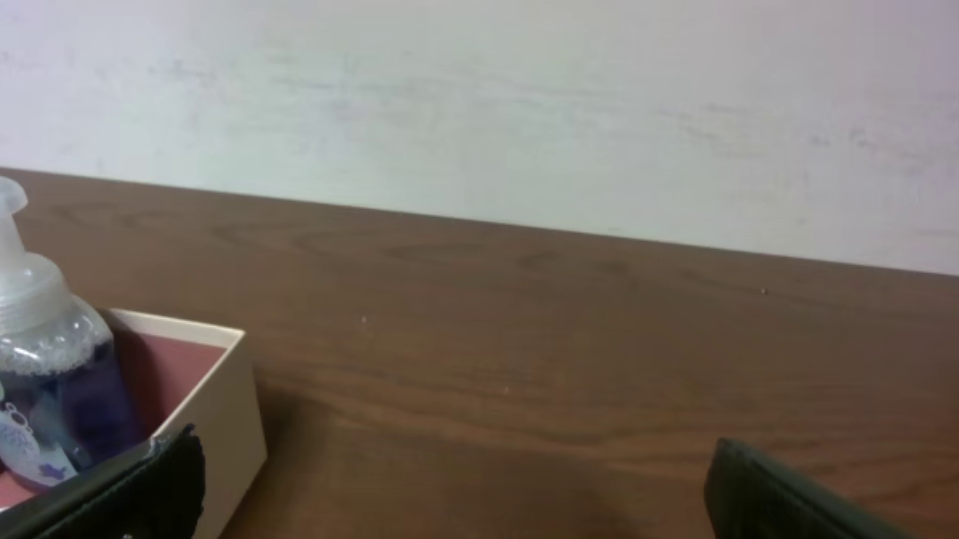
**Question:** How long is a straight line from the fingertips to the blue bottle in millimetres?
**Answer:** Roughly 222 millimeters.

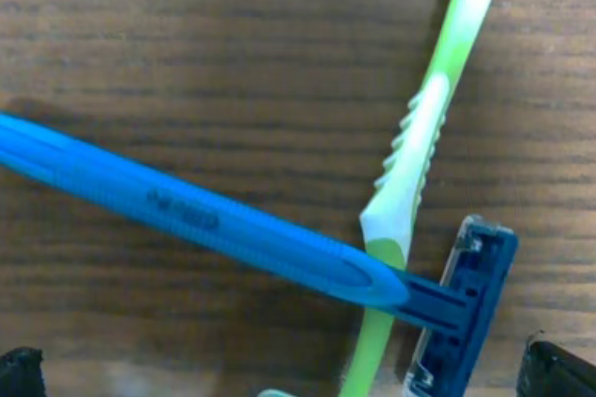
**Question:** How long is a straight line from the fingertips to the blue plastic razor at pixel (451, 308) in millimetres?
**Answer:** Roughly 40 millimeters.

